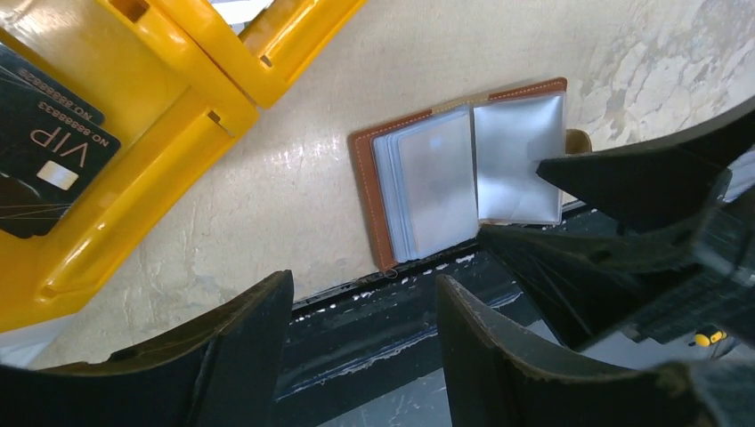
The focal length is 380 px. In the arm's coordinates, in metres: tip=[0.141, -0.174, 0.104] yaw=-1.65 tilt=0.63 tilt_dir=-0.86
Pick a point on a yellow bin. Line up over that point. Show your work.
Yellow bin: pixel (164, 98)
Spot straight below the gripper: (293, 199)
Gap right in the picture: about -0.057 m
Gap up in the picture: about 0.062 m
Picture right, in the arm's axes = (cos(yaw), sin(yaw)) = (cos(-1.65), sin(-1.65)) = (-0.079, -0.997)
Picture up, in the arm's axes = (-sin(yaw), cos(yaw)) = (0.997, -0.079)
Move = gap right * picture right + gap up * picture up = -0.057 * (-0.079, -0.997) + 0.062 * (0.997, -0.079) = (0.066, 0.052) m
New position = tip + move = (0.141, -0.174) + (0.066, 0.052) = (0.207, -0.122) m
Distance to move = sqrt(0.066^2 + 0.052^2) = 0.084 m
Lined up before the move (within 0.02 m)? 0.084 >= 0.02, so no
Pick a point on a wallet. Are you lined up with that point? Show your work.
Wallet: pixel (444, 162)
Spot straight below the gripper: (293, 199)
Gap right in the picture: about 0.098 m
Gap up in the picture: about 0.014 m
Picture right, in the arm's axes = (cos(yaw), sin(yaw)) = (cos(-1.65), sin(-1.65)) = (-0.079, -0.997)
Picture up, in the arm's axes = (-sin(yaw), cos(yaw)) = (0.997, -0.079)
Move = gap right * picture right + gap up * picture up = 0.098 * (-0.079, -0.997) + 0.014 * (0.997, -0.079) = (0.006, -0.099) m
New position = tip + move = (0.141, -0.174) + (0.006, -0.099) = (0.147, -0.273) m
Distance to move = sqrt(0.006^2 + (-0.099)^2) = 0.099 m
Lined up (within 0.02 m)? 0.099 >= 0.02, so no
